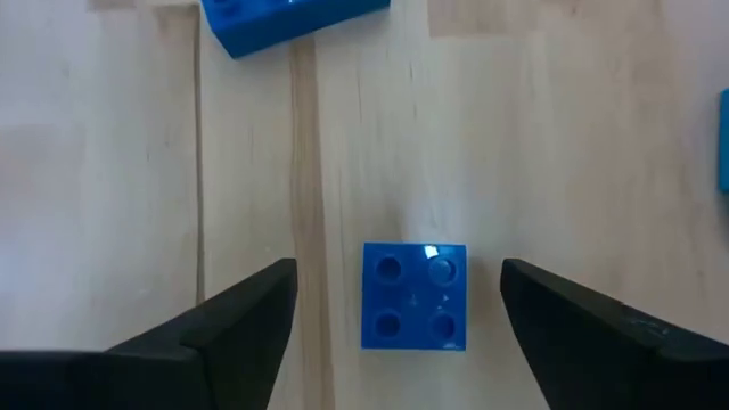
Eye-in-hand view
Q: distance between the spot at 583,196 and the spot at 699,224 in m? 0.043 m
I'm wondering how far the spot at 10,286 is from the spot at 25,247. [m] 0.014 m
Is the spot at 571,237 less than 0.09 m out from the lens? no
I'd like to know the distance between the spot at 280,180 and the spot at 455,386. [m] 0.095 m
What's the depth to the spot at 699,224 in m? 0.131 m
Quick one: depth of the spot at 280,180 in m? 0.134 m
